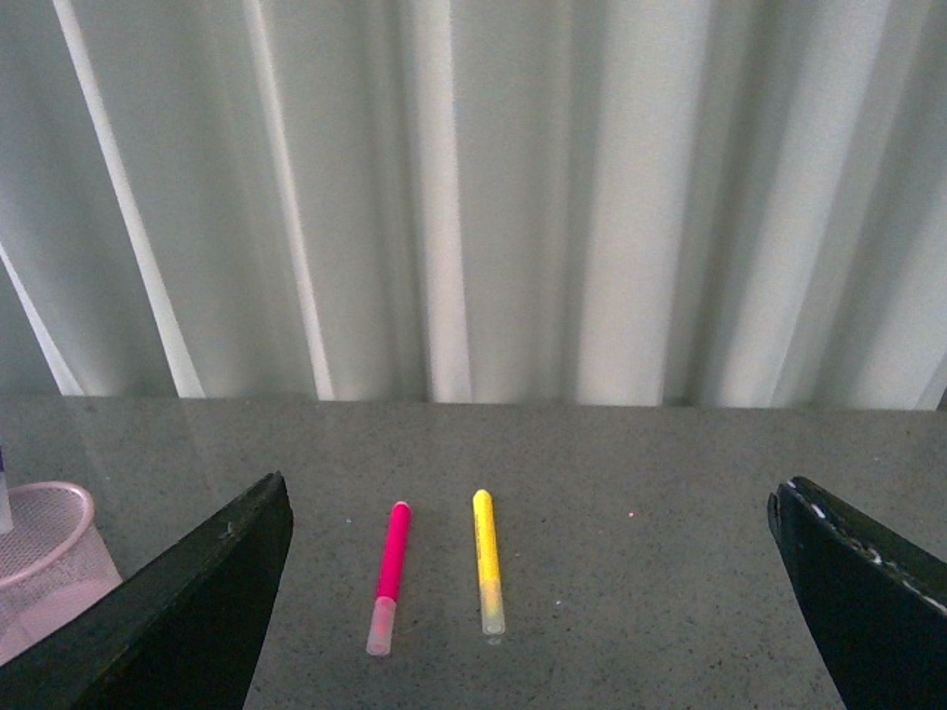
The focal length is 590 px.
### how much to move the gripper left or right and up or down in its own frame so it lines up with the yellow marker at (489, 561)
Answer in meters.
Right: 0.002 meters; down: 0.283 meters.

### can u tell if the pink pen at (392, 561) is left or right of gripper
Left.

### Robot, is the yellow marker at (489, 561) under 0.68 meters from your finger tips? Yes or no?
Yes.

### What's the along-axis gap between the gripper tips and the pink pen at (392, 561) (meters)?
Approximately 0.231 meters.

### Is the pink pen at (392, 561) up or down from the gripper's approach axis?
Down.

